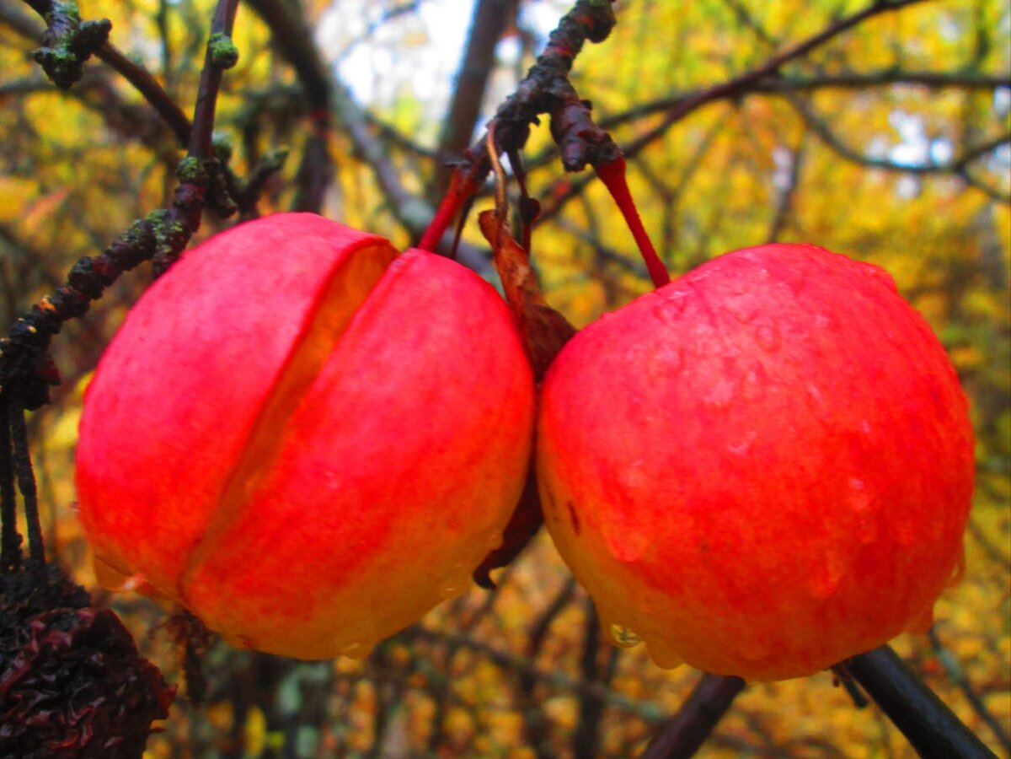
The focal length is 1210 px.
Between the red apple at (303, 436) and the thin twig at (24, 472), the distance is 3.6 centimetres.
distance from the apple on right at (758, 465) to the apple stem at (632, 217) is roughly 4.3 centimetres
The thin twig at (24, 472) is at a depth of 14.1 centimetres.
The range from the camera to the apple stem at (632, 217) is 15.9 centimetres.
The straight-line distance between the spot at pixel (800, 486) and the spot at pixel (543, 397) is 3.4 centimetres.
